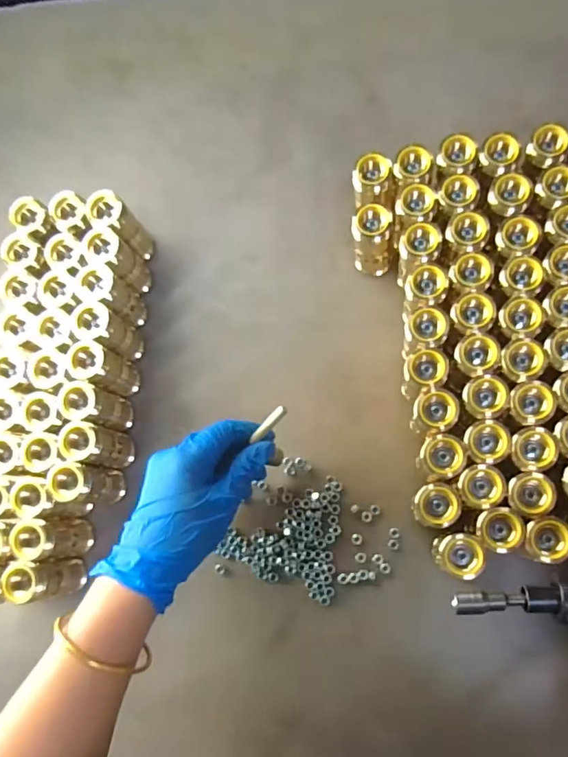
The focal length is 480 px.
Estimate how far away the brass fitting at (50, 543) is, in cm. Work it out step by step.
Endpoints: (8, 541), (94, 538)
Physical size ≈ 7.1 cm
Size in pixels = sqrt((94 - 8)^2 + (541 - 538)^2) = 86 px
Distance = focal length * physical size / size in pixels = 480 * 7.1 / 86 = 39.6 cm
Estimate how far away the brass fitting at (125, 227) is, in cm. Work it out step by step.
Endpoints: (89, 195), (152, 257)
Physical size ≈ 7.7 cm
Size in pixels = sqrt((152 - 89)^2 + (257 - 195)^2) = 88 px
Distance = focal length * physical size / size in pixels = 480 * 7.7 / 88 = 42.0 cm
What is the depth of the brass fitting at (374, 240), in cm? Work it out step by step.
Endpoints: (372, 203), (372, 276)
Physical size ≈ 6.1 cm
Size in pixels = 276 - 203 = 73 px
Distance = focal length * physical size / size in pixels = 480 * 6.1 / 73 = 40.1 cm
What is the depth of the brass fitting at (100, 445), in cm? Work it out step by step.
Endpoints: (57, 438), (135, 452)
Physical size ≈ 6.6 cm
Size in pixels = sqrt((135 - 57)^2 + (452 - 438)^2) = 79 px
Distance = focal length * physical size / size in pixels = 480 * 6.6 / 79 = 40.1 cm
